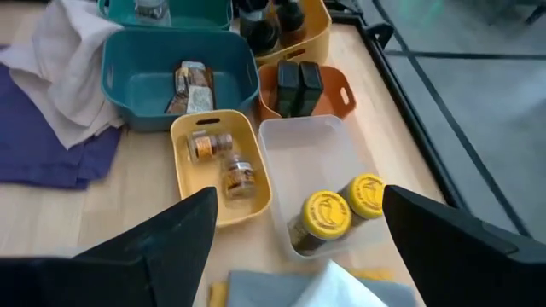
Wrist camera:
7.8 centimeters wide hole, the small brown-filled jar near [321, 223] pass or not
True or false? True
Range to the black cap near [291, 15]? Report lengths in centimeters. Approx. 47.4 centimeters
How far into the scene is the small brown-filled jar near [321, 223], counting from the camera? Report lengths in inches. Approx. 10.8 inches
